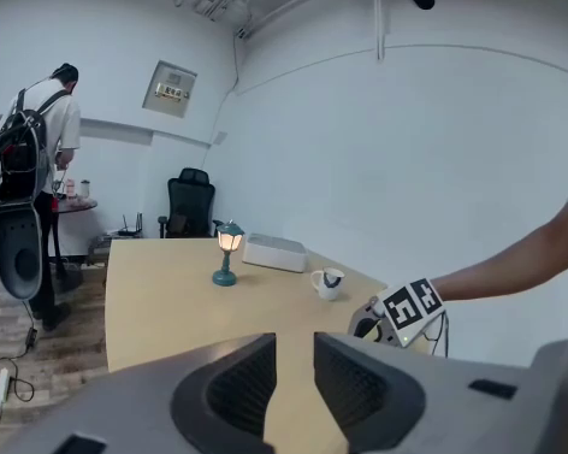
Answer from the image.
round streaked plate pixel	Not in frame.
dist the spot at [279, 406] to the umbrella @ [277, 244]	No umbrella visible.
3D distance between the small teal lamp @ [228, 248] and the spot at [287, 113]	1284 mm.
